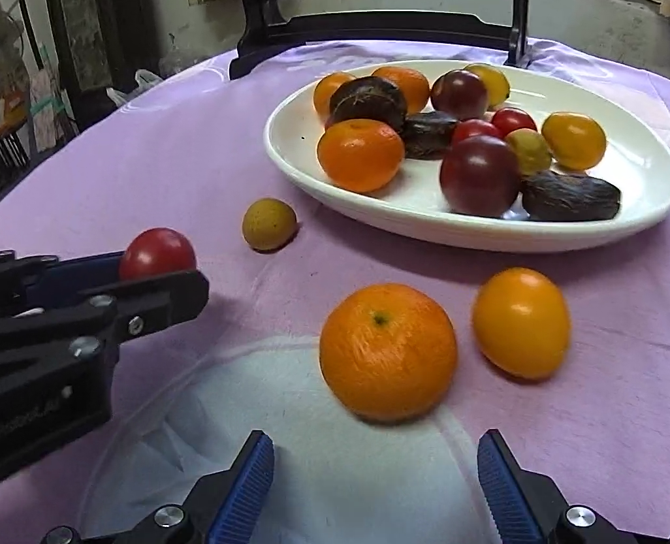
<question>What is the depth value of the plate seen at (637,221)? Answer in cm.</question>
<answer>Approx. 13.0 centimeters.</answer>
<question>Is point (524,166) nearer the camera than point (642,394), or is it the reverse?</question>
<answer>Point (642,394).</answer>
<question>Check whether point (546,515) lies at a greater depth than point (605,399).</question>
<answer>No.</answer>
